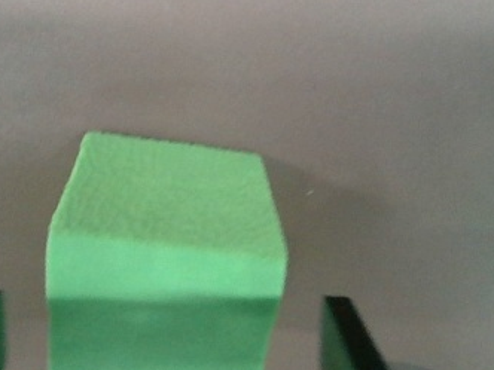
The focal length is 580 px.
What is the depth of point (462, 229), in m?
0.21
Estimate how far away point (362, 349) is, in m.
0.12
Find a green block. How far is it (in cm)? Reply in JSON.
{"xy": [167, 251], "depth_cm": 13.7}
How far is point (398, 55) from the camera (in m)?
0.19
